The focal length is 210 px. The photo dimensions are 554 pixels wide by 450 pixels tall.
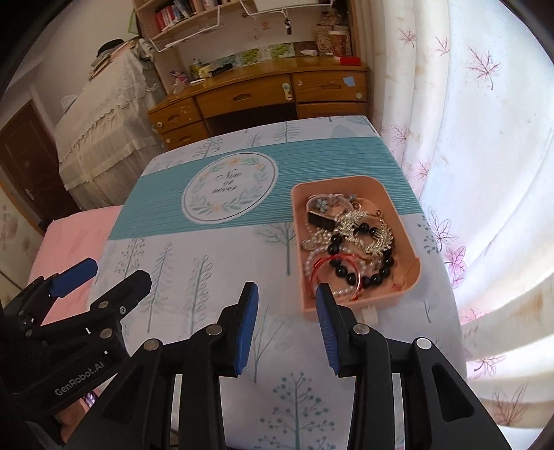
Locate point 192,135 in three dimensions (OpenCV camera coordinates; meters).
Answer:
(-0.546, -0.600, 1.050)

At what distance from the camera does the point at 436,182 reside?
1.130 feet

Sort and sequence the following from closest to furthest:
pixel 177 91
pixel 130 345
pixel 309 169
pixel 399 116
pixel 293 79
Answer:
pixel 130 345, pixel 309 169, pixel 399 116, pixel 293 79, pixel 177 91

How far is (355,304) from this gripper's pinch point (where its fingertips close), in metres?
0.093

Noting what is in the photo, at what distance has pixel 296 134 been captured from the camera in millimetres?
469

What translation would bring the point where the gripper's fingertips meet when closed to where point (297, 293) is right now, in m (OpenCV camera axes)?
(0.013, 0.032, 0.125)

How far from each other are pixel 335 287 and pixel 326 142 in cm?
32.5

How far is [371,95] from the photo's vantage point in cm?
73.6

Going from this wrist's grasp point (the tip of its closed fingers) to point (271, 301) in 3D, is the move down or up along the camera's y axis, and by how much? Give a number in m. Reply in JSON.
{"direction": "down", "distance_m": 0.042}

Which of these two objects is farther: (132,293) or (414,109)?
(414,109)

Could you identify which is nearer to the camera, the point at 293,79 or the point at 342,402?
the point at 342,402

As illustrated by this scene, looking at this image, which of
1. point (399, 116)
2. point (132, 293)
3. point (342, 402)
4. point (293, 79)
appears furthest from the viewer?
point (293, 79)

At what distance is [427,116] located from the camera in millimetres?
371

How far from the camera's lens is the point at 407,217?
0.940ft

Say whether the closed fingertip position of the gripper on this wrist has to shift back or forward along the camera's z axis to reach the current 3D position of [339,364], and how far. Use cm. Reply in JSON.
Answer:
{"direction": "back", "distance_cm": 6.5}

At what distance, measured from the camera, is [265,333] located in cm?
23.3

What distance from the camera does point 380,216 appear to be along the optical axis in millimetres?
282

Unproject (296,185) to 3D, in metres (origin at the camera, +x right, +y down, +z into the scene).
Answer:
(0.015, -0.074, 0.293)

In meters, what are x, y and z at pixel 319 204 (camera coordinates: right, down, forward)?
(0.047, -0.048, 0.301)

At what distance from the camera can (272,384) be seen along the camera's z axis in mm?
196

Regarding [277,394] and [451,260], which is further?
[451,260]

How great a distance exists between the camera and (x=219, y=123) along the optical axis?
3.266ft

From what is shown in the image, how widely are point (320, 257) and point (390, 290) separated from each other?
0.099 m

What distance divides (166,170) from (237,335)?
57.7 cm

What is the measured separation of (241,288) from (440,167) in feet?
1.357

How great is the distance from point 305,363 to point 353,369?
16.8 centimetres

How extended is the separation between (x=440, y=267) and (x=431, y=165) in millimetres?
248
